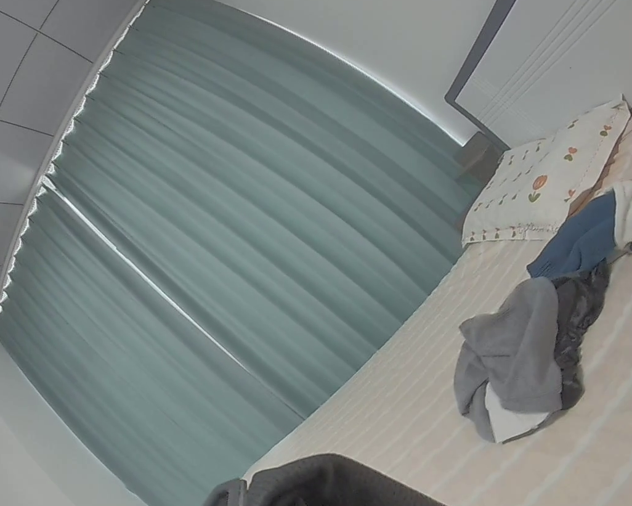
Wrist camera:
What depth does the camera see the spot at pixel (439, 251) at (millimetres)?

Approx. 1668 millimetres.

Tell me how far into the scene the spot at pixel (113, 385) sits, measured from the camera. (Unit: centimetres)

Approx. 185.1 centimetres.

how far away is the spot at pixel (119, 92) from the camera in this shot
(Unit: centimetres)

Approx. 183.0 centimetres.

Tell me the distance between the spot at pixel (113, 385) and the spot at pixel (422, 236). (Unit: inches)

Approx. 88.3 inches.

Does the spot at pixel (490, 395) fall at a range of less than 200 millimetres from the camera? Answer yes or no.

No.

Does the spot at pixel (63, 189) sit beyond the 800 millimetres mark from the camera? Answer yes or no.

Yes.

